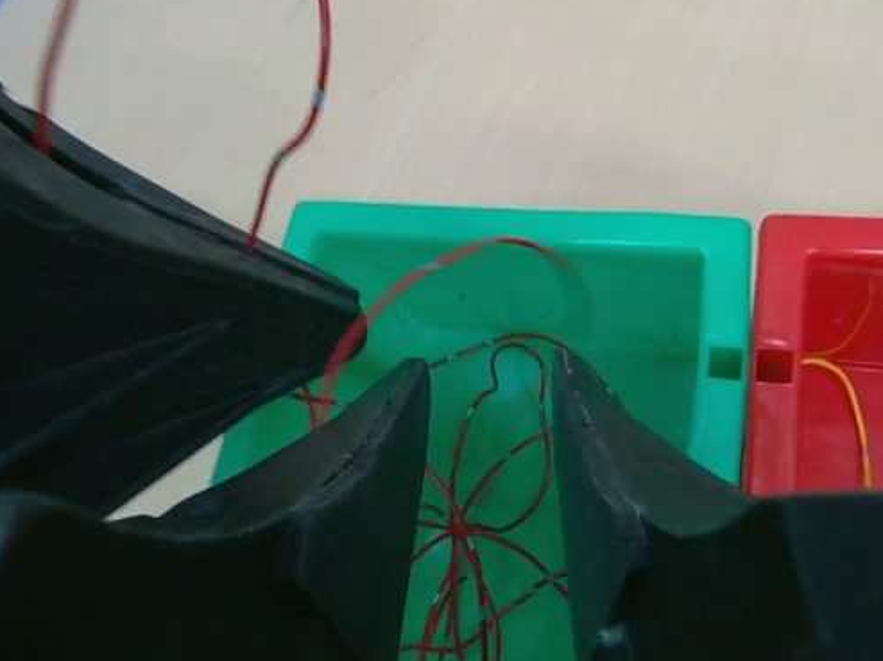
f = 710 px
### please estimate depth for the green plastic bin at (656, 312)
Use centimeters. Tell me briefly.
The green plastic bin at (656, 312) sits about 19.2 centimeters away.

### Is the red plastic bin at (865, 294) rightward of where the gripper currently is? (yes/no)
yes

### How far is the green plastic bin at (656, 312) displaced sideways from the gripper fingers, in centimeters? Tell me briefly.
Around 4.4 centimeters to the right.

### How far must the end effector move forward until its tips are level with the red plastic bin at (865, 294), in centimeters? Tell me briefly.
Roughly 1.7 centimeters ahead of the tips.

